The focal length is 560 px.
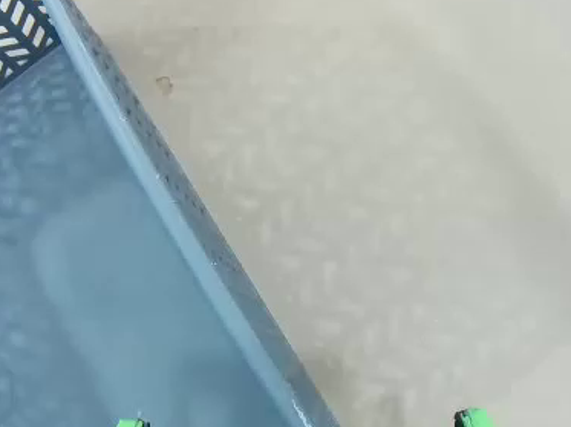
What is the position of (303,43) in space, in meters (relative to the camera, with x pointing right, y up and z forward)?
(0.009, 0.089, 0.281)

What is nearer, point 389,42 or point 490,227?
point 490,227

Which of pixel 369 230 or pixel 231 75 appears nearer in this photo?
pixel 369 230

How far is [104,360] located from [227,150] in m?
0.120

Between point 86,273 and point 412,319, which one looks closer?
point 412,319

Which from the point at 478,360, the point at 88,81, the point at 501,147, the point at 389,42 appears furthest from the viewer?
the point at 389,42

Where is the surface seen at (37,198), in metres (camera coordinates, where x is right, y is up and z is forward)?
(-0.133, 0.010, 0.278)

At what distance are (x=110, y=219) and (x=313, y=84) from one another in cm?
12.2

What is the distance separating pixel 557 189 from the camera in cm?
24.6

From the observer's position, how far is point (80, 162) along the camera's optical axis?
0.279 m

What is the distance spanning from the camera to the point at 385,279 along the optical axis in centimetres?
24.8

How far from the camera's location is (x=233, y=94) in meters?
0.280

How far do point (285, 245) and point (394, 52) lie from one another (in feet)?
0.373

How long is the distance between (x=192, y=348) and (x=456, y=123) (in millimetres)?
167

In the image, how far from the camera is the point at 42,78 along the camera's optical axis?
0.971ft

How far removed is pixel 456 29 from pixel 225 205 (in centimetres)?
15.1

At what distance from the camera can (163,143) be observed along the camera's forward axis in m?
0.271

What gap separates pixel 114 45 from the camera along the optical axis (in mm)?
299

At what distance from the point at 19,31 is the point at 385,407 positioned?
27.2 cm

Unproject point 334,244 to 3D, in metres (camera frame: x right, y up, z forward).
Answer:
(0.023, -0.014, 0.255)

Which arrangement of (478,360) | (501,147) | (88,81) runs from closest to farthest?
(88,81)
(478,360)
(501,147)

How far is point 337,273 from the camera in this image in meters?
0.252

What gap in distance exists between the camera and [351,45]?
0.278 m
